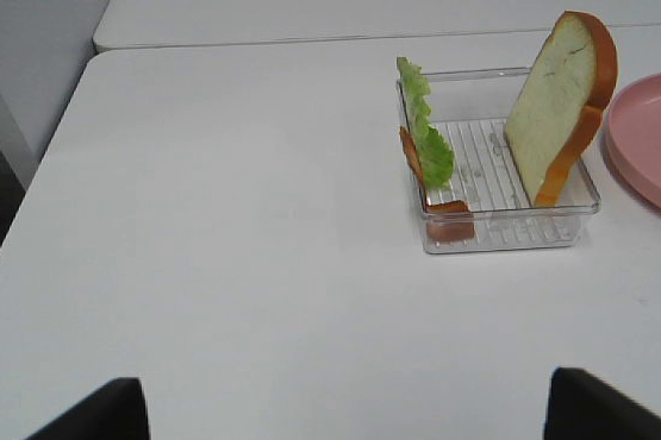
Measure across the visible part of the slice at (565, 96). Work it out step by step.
True size ≈ 13.7 cm
Edge pixels: (523, 184), (601, 22)
Apparent size = √((601 − 523)² + (184 − 22)²) = 180 px
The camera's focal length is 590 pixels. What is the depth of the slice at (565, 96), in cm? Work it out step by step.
Distance = focal length × true size ÷ apparent size = 590 × 13.7 ÷ 180 = 44.9 cm
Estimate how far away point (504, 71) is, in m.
0.554
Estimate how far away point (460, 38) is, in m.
0.687
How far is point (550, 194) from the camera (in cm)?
48.2
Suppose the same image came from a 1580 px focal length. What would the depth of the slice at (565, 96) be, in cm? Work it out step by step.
Distance = focal length × true size ÷ apparent size = 1580 × 13.7 ÷ 180 = 120.3 cm
